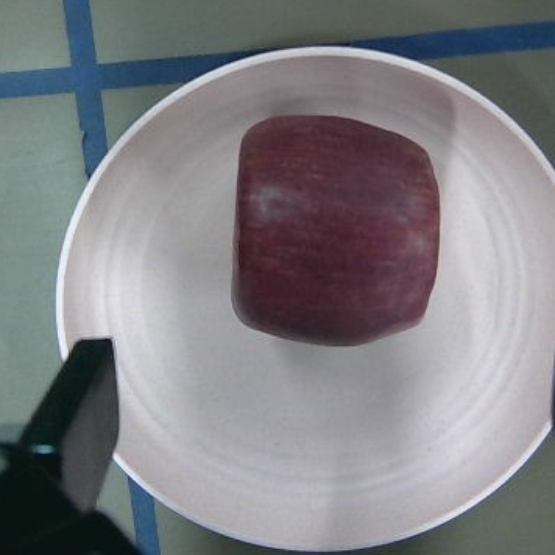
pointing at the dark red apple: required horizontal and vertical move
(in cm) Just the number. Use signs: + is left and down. -0.4, -1.8
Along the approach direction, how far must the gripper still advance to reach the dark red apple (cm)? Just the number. 5.6
